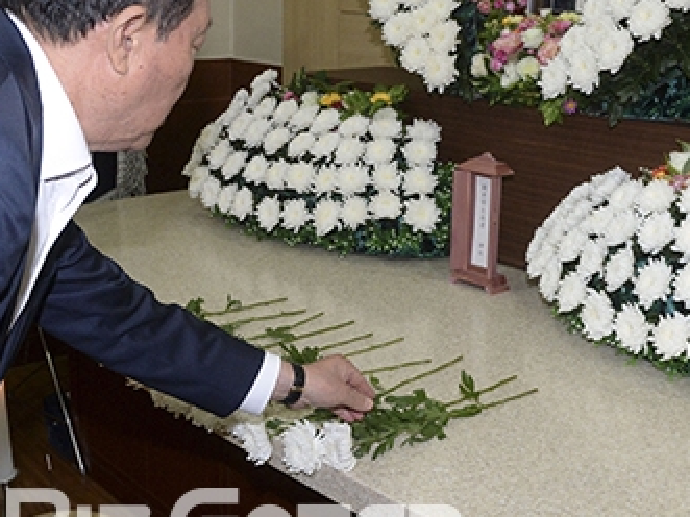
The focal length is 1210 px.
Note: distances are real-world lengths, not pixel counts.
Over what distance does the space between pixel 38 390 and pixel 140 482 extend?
1.11 meters

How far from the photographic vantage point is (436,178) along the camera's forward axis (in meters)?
2.75

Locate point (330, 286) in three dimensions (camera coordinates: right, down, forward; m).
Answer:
(-0.03, 0.06, 2.61)

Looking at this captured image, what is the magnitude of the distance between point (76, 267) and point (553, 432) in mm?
762

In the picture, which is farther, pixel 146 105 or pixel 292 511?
pixel 292 511

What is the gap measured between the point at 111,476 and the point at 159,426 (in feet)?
1.21

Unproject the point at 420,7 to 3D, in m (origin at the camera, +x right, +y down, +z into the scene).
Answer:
(0.17, -0.57, 2.73)

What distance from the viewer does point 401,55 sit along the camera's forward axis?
2.76m

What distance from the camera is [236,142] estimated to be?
3.08m

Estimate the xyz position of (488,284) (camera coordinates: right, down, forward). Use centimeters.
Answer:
(30, 5, 257)

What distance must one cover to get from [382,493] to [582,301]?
0.67 meters

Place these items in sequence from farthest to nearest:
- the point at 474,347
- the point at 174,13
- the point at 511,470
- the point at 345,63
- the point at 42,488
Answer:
the point at 345,63 > the point at 42,488 > the point at 474,347 > the point at 511,470 > the point at 174,13

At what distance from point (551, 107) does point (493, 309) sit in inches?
16.6

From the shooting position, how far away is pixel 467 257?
103 inches

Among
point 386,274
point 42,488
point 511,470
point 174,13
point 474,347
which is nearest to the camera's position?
point 174,13

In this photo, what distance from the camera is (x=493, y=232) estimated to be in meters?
2.56

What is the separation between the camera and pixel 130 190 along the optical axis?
12.5 ft

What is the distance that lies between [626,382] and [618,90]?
596 millimetres

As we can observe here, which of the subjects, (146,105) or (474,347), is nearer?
(146,105)

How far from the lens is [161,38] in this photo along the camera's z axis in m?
1.28

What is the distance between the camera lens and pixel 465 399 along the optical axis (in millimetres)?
1987

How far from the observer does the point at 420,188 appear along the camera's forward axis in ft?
8.91

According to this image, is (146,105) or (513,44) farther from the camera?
(513,44)
